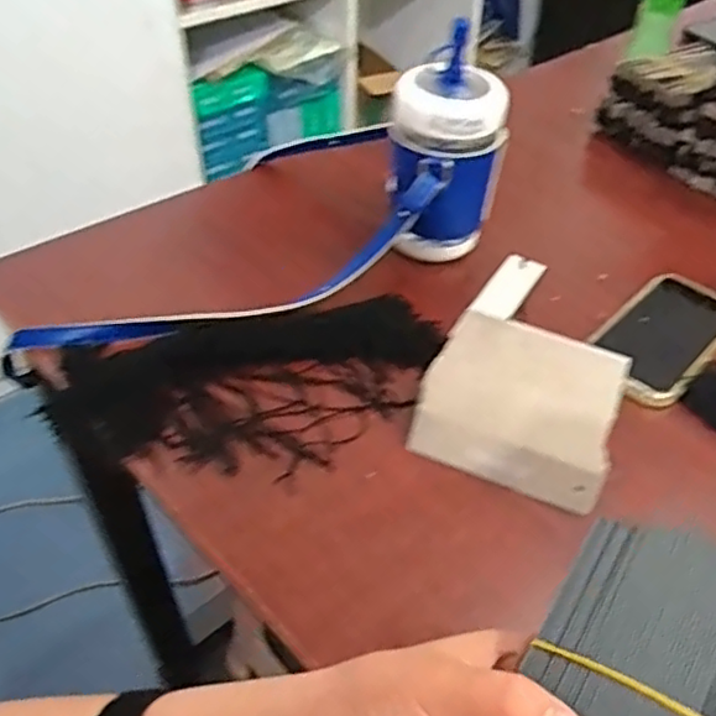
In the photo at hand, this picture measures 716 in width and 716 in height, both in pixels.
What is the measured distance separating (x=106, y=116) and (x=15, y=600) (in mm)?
1084

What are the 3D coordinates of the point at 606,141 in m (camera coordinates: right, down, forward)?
(0.289, -0.250, 0.868)

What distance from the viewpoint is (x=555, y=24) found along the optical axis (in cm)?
230.8

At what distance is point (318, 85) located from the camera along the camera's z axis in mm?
1808

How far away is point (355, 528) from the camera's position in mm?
462

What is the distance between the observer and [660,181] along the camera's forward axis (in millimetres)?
808

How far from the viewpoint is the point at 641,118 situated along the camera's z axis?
0.822m

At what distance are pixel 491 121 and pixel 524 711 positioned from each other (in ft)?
1.550

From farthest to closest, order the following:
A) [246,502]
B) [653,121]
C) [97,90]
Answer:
[97,90]
[653,121]
[246,502]

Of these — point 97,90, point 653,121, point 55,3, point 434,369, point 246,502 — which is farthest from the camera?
point 97,90

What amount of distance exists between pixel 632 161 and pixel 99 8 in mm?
1100

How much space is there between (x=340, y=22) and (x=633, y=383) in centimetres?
145.1

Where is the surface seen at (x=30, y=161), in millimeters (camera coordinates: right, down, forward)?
(-636, -378, 1512)

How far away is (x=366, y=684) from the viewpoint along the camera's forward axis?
0.263m

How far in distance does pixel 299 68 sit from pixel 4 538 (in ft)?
3.872

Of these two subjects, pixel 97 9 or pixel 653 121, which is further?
pixel 97 9

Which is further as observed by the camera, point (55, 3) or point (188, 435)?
point (55, 3)

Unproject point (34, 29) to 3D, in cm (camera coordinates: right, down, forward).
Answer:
(-54.6, -55.2, 133.3)

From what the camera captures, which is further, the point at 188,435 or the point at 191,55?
the point at 191,55

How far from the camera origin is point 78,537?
1.325 meters

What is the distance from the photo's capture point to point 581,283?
2.158 feet

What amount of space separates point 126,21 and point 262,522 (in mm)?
1319

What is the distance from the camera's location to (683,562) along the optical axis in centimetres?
25.6
